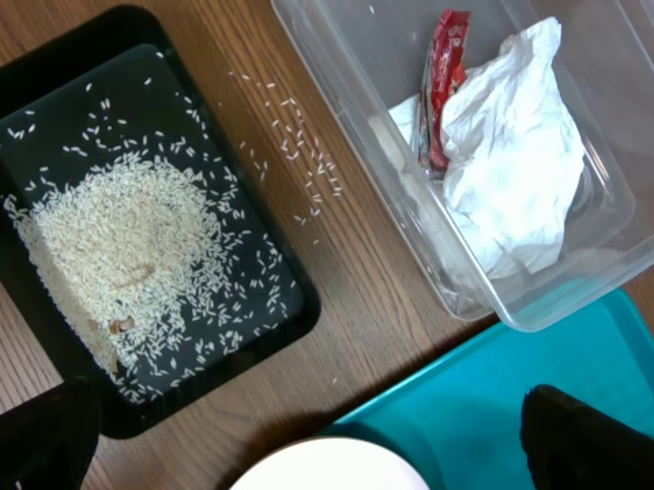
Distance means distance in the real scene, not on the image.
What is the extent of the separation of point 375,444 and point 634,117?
313mm

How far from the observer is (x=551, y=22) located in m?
0.322

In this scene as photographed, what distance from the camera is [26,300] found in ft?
1.057

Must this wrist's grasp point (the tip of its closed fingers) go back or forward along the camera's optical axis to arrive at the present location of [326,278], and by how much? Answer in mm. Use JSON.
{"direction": "forward", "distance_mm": 267}

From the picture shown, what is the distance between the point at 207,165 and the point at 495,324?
0.268m

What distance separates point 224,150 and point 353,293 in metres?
0.156

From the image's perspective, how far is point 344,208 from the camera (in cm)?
36.4

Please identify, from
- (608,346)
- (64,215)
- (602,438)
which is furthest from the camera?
(608,346)

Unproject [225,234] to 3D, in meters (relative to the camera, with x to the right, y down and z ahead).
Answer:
(-0.081, -0.008, 0.350)

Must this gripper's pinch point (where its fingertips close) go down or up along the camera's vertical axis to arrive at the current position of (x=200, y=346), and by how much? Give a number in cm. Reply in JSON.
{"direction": "down", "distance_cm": 4.6}

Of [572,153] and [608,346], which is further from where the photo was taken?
[608,346]

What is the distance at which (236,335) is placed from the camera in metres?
0.351

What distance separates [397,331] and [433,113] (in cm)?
17.7

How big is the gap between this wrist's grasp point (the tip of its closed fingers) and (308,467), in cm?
28.4

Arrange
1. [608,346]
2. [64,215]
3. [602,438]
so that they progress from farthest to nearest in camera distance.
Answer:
[608,346] > [64,215] > [602,438]

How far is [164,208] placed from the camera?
34.4 centimetres

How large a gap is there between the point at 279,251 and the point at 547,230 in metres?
0.211

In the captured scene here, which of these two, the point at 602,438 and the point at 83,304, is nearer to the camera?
the point at 602,438

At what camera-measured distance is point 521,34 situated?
330 millimetres

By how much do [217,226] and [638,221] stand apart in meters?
0.346

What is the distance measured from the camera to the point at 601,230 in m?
0.383

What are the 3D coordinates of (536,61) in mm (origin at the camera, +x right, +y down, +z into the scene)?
(152, -133, 325)

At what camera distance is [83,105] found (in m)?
0.336

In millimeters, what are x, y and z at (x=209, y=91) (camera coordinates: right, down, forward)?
(-94, -122, 350)

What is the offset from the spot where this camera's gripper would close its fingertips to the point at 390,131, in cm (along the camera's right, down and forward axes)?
(4.7, -11.3, 21.3)

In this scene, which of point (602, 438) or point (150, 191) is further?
point (150, 191)

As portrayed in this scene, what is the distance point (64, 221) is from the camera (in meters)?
0.334
